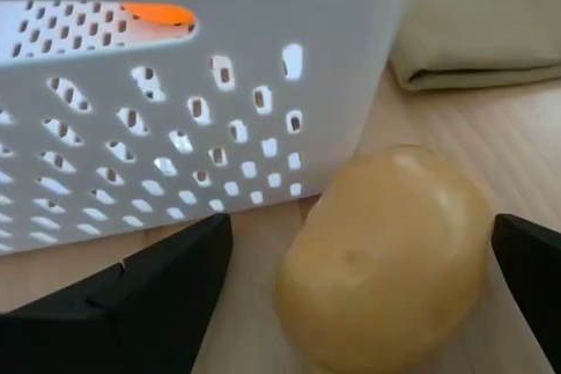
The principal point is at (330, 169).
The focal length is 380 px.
<question>xyz of the tan potato relative to the camera, in mm, axes x right, y down, z forward.</question>
<answer>(11, 24, 86)</answer>
